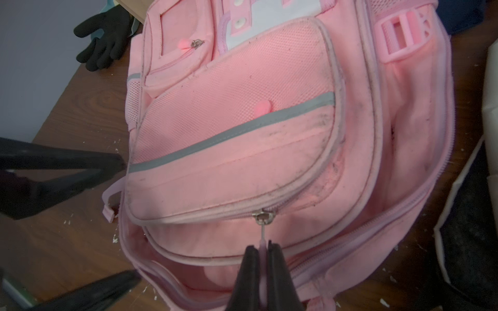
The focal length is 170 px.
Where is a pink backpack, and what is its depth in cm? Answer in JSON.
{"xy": [291, 106], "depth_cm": 11.3}
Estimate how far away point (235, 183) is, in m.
0.113
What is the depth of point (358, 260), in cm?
13.0
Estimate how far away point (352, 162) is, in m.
0.106
